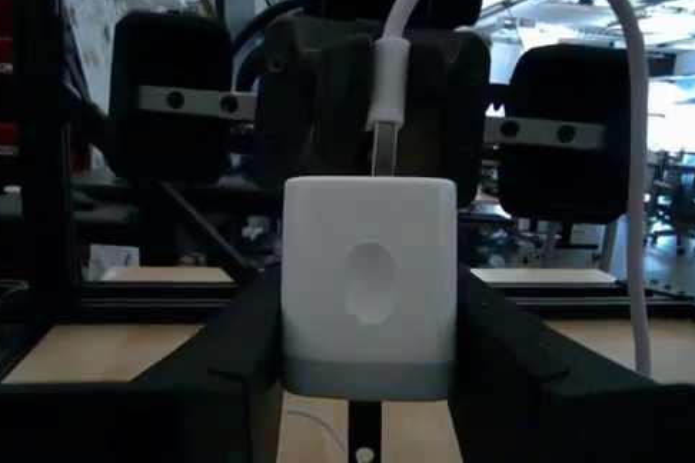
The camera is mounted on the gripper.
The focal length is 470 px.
**open gripper how much for the small white cube adapter at pixel (x=369, y=246)?**
0.032 m.

**the depth at the small white cube adapter at pixel (x=369, y=246)?**
0.085 m.

